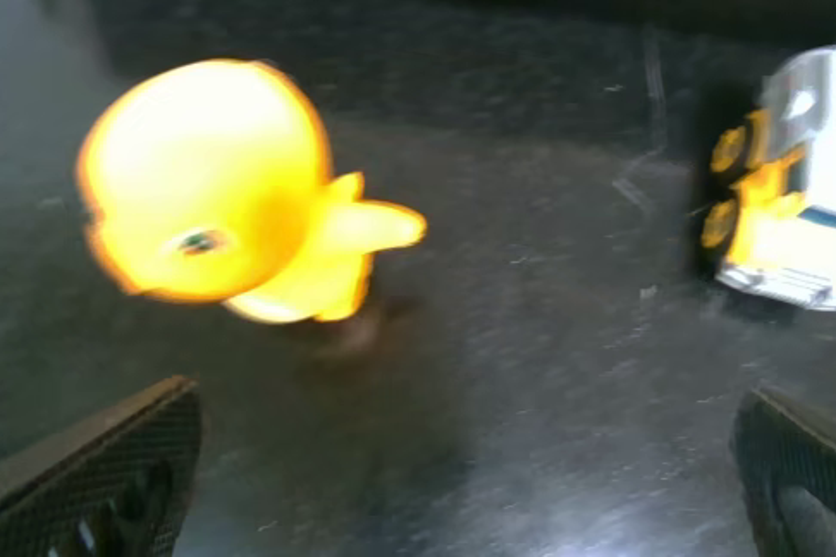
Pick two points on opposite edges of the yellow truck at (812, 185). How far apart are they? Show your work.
Physical size ≈ 11.1 cm
Edges: (796, 303), (831, 47)
Apparent size = √((831 − 796)² + (303 − 47)²) = 258 px
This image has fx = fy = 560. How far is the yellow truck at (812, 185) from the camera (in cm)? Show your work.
Depth = focal length × physical size / apparent size = 560 × 11.1 / 258 = 24.1 cm
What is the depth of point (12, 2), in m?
0.353
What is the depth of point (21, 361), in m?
0.259
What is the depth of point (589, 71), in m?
0.320
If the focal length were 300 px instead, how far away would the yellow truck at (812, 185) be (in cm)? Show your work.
Depth = focal length × physical size / apparent size = 300 × 11.1 / 258 = 12.9 cm
